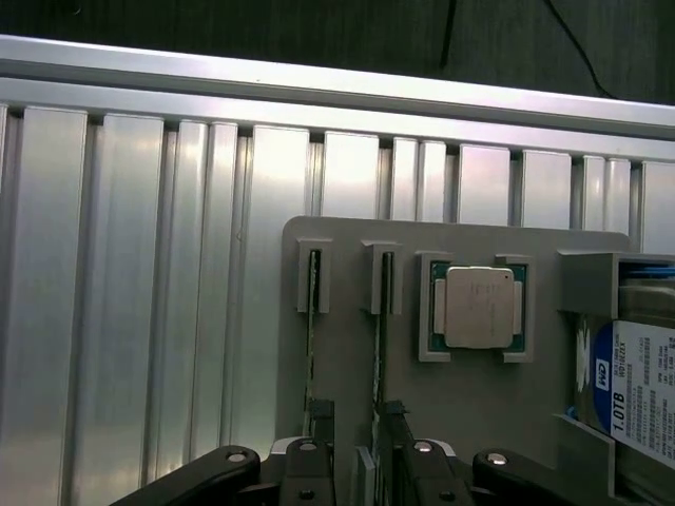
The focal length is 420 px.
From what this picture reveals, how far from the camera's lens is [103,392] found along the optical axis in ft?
0.713

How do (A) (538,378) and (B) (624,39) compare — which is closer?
(A) (538,378)

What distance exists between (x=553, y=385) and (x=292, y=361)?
150mm

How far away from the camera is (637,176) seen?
10.27 inches

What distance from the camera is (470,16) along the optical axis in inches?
45.82

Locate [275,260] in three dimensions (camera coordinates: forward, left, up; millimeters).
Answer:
(228, 33, -2)

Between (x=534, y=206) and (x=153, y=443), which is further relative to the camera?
(x=534, y=206)

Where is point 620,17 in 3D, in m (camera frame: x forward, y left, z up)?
(1.231, -0.850, 0.721)

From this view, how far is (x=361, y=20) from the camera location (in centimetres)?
111.9

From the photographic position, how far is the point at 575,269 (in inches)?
9.02

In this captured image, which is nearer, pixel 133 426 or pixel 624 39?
pixel 133 426

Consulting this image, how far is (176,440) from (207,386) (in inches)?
1.28

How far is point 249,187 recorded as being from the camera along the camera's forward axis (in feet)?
0.759

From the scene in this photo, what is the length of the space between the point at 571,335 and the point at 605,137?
0.125 m

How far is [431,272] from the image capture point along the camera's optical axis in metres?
0.221

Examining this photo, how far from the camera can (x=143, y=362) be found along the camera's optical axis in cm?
22.0

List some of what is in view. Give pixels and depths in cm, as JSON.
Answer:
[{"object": "ram", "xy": [379, 349], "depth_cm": 21.2}, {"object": "ribbed aluminium table", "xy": [128, 317], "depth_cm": 22.0}, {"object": "flat grey plastic holder tray", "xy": [348, 237], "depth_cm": 22.7}]

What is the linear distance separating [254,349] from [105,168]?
0.126 m
